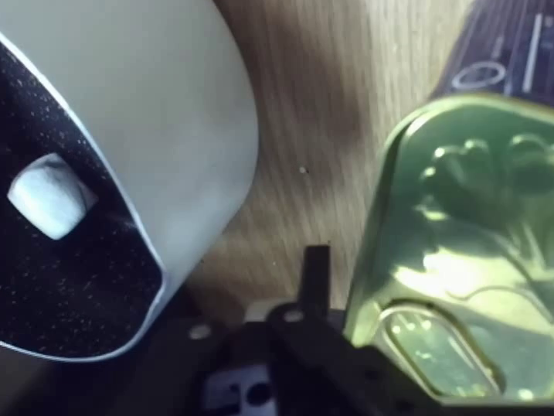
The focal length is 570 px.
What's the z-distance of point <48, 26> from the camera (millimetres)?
149 millimetres
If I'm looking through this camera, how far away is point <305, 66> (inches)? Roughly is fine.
8 inches
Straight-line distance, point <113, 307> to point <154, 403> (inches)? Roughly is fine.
6 inches
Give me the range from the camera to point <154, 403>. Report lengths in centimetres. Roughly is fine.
10 centimetres
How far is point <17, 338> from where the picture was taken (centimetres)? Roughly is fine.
25 centimetres
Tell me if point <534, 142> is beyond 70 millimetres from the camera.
yep
